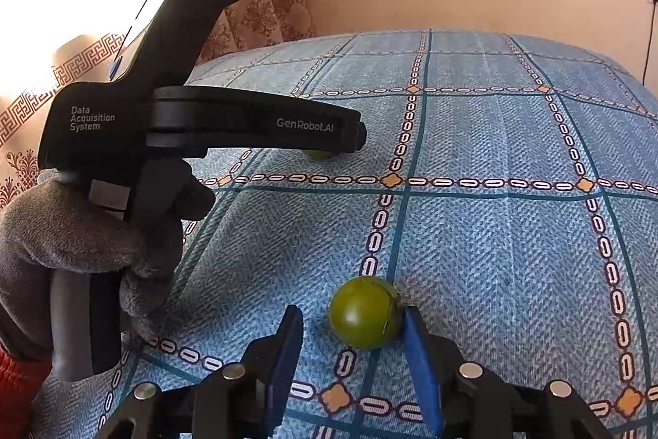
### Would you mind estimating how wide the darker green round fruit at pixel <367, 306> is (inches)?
Looks like 1.1 in.

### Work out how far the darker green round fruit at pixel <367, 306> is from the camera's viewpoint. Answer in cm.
It's roughly 11.2 cm from the lens.

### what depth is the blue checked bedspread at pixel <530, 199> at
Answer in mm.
157 mm or so.

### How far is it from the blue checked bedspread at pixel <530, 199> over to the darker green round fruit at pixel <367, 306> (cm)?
Roughly 11.8 cm in a straight line.

